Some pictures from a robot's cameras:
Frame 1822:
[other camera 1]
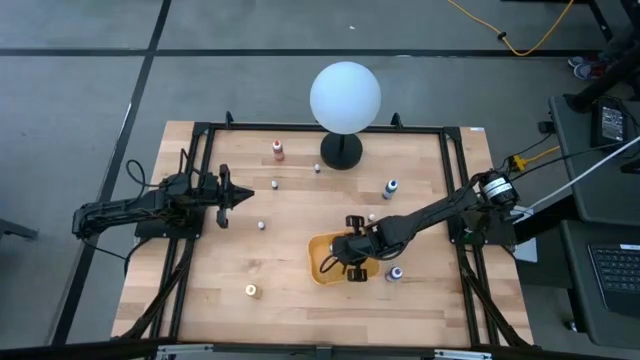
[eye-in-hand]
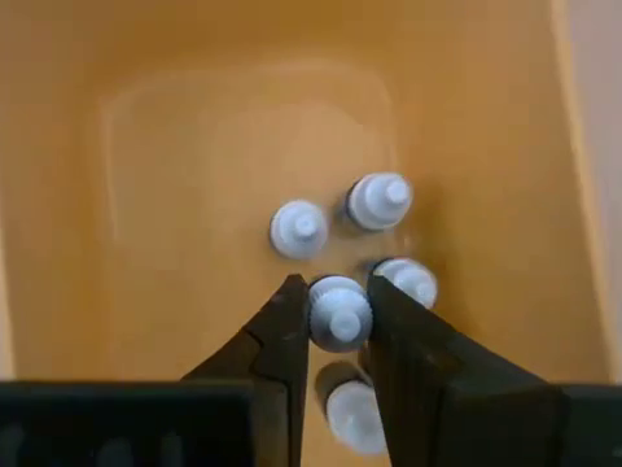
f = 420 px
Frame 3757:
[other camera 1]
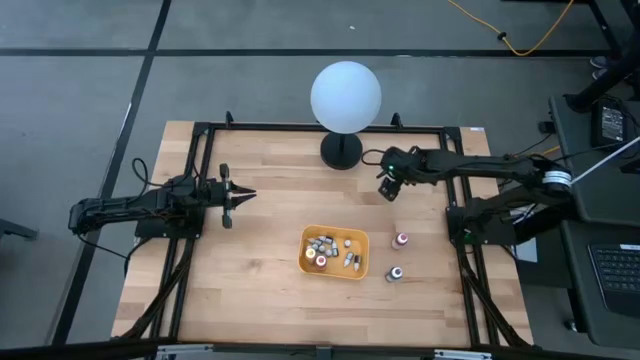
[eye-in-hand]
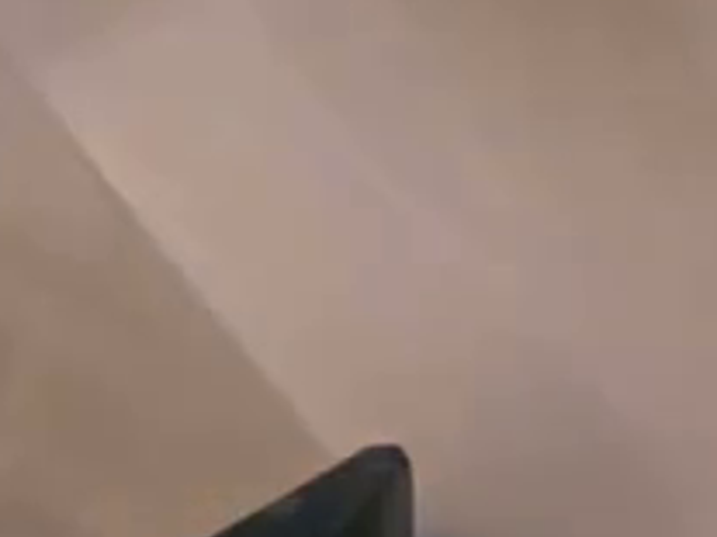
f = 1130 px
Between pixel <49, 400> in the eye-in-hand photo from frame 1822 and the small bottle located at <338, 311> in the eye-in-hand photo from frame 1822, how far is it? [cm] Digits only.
6.4
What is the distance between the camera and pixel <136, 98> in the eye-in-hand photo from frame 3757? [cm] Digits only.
19.1
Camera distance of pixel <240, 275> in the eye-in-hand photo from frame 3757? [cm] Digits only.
18.6
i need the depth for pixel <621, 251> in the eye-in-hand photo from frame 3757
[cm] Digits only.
18.4
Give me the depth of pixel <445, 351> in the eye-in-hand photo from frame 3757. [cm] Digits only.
18.3
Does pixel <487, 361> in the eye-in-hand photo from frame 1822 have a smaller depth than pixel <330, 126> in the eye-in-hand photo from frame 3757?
Yes
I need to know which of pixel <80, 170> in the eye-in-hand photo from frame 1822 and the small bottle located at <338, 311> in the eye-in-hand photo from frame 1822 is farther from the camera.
pixel <80, 170> in the eye-in-hand photo from frame 1822
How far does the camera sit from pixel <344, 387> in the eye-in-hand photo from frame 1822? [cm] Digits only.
13.6
